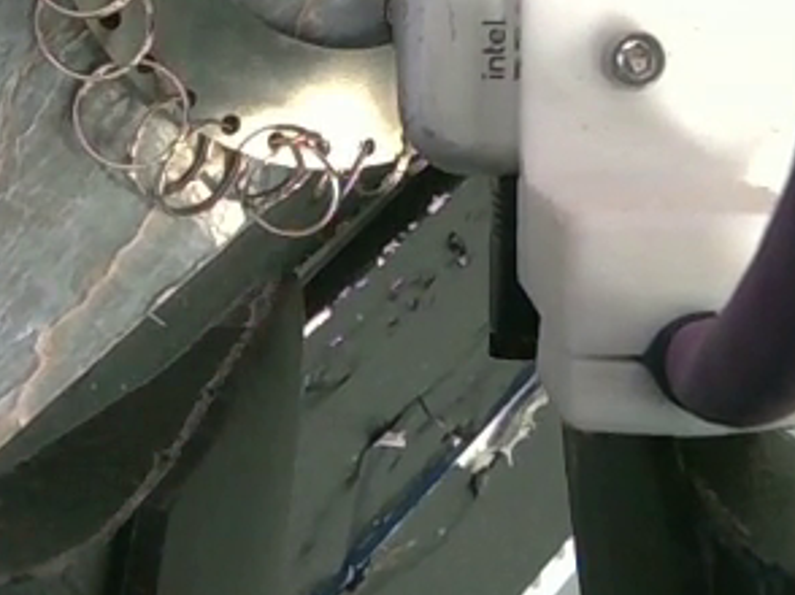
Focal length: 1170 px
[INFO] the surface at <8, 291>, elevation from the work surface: 0.0 inches
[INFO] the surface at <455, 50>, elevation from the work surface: 5.8 inches
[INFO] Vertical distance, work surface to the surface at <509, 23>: 5.9 inches
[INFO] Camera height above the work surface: 9.0 inches
